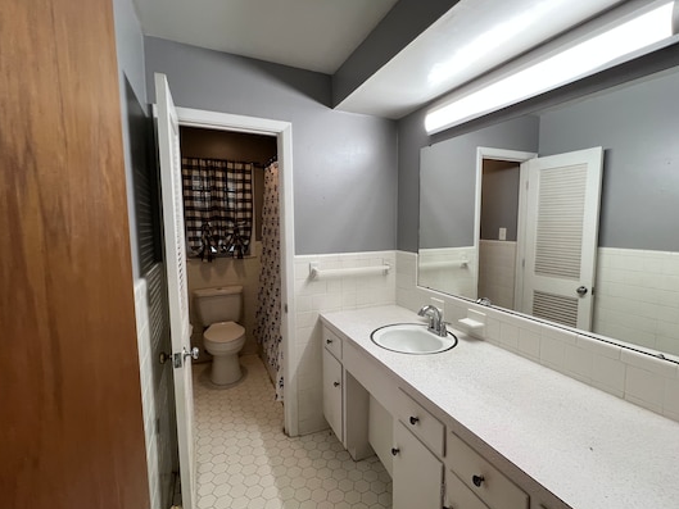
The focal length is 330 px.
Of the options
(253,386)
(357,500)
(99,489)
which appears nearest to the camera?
(99,489)

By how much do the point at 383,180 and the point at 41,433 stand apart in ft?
6.85

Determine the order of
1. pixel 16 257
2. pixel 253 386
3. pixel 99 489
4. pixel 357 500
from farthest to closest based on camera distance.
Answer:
pixel 253 386
pixel 357 500
pixel 99 489
pixel 16 257

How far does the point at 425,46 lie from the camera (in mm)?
1264

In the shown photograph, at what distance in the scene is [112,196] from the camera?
575 millimetres

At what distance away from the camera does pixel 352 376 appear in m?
1.81

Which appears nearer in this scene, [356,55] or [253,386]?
[356,55]

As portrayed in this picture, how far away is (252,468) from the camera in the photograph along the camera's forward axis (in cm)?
189

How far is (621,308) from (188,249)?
10.5 feet

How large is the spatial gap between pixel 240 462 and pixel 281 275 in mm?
1108

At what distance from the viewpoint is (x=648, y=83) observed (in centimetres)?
95

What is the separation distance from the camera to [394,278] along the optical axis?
2301 millimetres

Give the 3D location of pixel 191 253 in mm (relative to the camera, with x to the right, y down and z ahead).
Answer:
(-1362, -11, 3205)

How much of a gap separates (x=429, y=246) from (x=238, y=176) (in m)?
2.14

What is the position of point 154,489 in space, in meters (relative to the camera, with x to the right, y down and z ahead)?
(-0.64, 0.83, 1.21)

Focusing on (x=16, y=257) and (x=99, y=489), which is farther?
(x=99, y=489)

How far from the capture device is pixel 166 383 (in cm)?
172

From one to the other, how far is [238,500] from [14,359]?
1788 millimetres

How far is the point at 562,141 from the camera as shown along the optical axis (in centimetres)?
123

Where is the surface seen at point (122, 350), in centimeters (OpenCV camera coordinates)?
(-36, 16, 59)

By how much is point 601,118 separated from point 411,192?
113 centimetres

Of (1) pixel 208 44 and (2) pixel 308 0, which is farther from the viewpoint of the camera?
(1) pixel 208 44

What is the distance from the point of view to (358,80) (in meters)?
1.67
